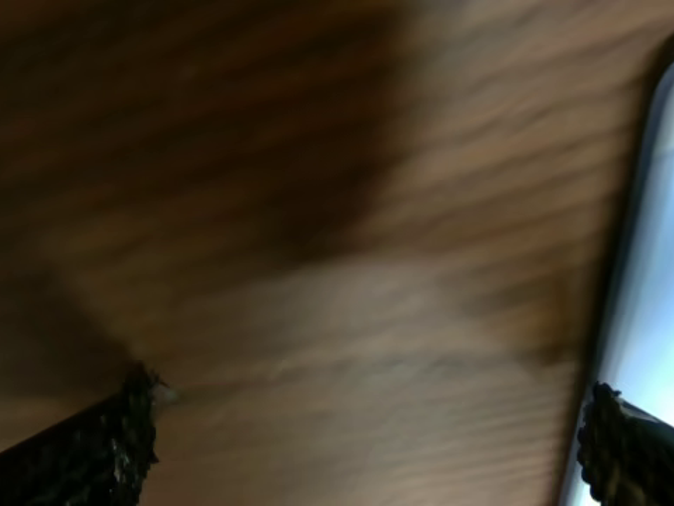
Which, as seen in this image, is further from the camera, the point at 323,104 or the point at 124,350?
the point at 124,350

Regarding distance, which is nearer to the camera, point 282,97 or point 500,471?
point 282,97

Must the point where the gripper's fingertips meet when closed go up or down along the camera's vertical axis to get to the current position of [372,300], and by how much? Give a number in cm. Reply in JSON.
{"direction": "up", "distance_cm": 2.4}

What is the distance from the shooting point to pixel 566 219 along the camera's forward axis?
8.5 centimetres

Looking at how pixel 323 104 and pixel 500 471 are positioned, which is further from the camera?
pixel 500 471

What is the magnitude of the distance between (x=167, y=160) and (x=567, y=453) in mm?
119

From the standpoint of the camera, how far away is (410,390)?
0.10 m

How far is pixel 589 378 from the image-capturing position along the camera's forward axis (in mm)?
103

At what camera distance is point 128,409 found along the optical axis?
9.1 cm

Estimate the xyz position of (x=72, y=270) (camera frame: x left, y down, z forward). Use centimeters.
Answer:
(4.7, 0.3, 8.5)

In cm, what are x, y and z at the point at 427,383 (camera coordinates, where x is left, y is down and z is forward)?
(-2.1, 3.0, 10.3)

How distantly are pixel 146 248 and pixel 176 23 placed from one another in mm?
38

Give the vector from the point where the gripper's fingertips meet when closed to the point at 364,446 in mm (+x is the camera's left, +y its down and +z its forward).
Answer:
(0, 14, 17)

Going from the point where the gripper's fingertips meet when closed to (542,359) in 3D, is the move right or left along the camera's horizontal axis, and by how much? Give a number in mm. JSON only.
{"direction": "right", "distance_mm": 40}

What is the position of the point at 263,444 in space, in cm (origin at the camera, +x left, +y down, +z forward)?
(1.7, 4.5, 10.9)

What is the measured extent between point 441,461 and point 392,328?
1.81 inches

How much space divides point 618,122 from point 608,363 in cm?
5.5

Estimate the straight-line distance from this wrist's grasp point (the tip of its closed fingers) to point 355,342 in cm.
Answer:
1.5

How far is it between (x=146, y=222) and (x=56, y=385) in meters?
0.04

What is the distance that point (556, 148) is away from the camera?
0.257 ft

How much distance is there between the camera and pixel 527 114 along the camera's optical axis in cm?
7.6

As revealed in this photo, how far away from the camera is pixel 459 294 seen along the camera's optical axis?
9.2cm

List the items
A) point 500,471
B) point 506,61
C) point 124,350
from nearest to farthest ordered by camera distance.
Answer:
point 506,61, point 124,350, point 500,471

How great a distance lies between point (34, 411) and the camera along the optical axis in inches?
3.96

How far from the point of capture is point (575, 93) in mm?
74

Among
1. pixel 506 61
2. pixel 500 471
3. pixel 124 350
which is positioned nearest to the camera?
pixel 506 61

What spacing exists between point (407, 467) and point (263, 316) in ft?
0.19
